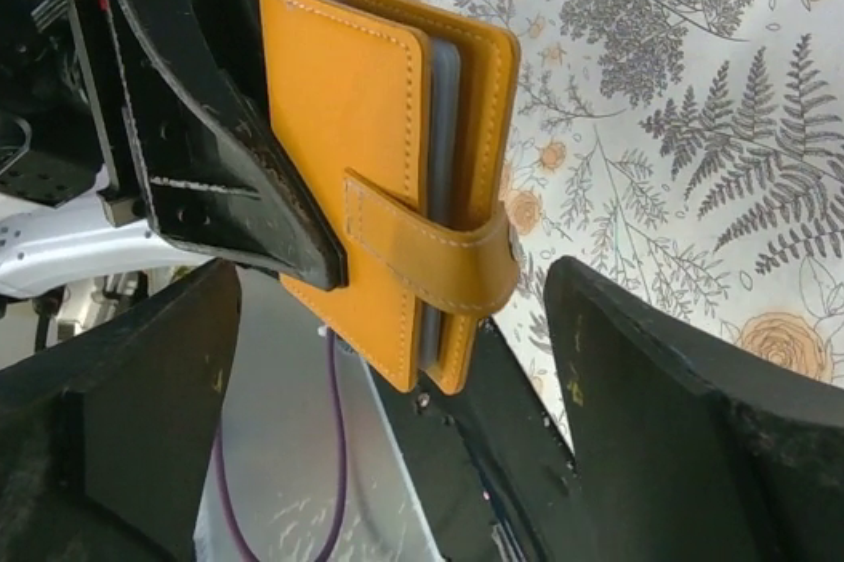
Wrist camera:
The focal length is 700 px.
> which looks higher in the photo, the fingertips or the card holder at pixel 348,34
the card holder at pixel 348,34
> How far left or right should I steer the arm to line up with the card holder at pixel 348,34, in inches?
left by 0.4
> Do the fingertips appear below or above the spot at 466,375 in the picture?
above
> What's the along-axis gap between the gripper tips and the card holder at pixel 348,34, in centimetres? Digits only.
4.7
